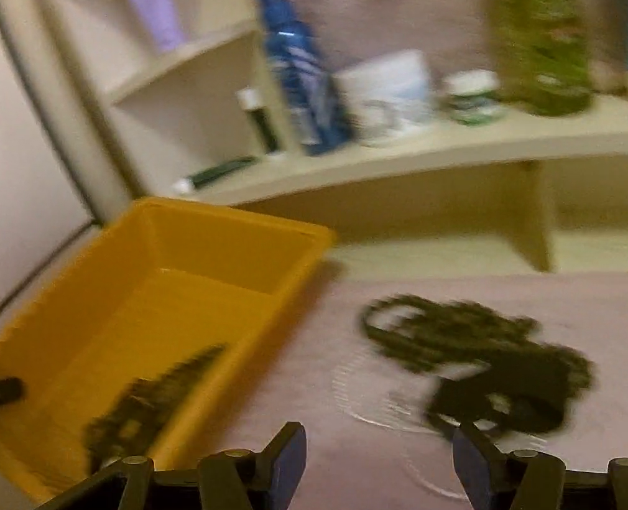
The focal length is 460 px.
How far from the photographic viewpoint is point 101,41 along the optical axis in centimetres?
37.8

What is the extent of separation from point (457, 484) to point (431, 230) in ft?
0.827

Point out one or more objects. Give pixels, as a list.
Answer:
- pearl strand [366,419]

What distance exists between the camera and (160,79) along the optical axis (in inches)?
16.87

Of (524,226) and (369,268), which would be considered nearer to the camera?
(524,226)

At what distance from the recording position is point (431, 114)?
0.310 m

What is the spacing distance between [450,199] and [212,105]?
10.16 inches

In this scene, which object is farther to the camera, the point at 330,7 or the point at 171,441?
the point at 330,7

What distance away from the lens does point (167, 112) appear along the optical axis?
442 millimetres

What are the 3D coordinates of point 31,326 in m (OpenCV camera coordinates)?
(-0.234, 0.048, 0.326)

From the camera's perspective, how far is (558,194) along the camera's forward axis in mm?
341

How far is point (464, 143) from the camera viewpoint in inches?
10.64

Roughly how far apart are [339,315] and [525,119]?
0.192 metres

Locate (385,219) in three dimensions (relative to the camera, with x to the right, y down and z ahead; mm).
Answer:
(68, -35, 445)

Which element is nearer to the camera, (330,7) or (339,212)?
(330,7)

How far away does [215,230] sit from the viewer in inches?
15.51

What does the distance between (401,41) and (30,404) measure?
0.403 m

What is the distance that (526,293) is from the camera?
274mm
